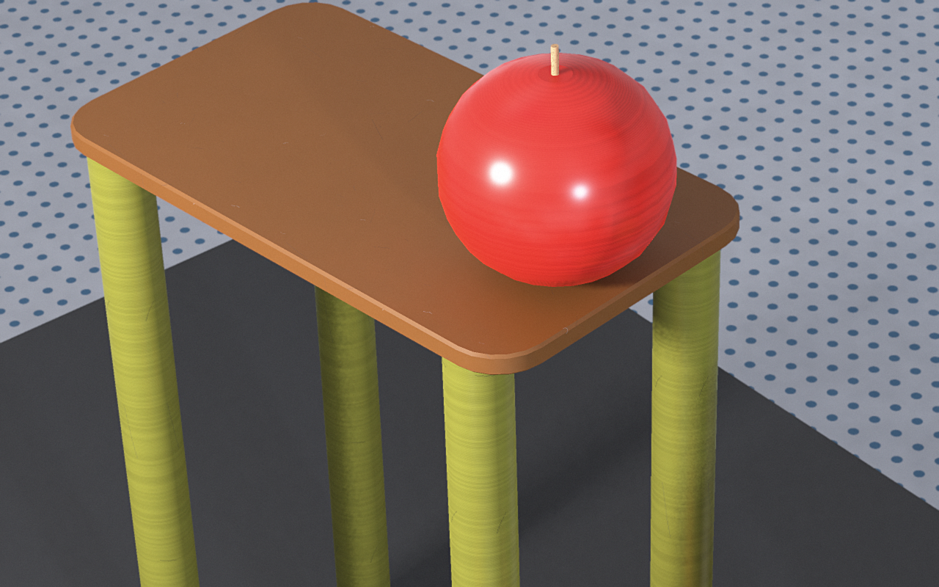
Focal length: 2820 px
Range to the surface at [916, 326] in cm? Answer: 259 cm
Range to the surface at [313, 79] in cm? Answer: 104 cm
Range to the surface at [574, 348] in cm? Answer: 141 cm
Range to the surface at [450, 373] in cm? Answer: 91 cm
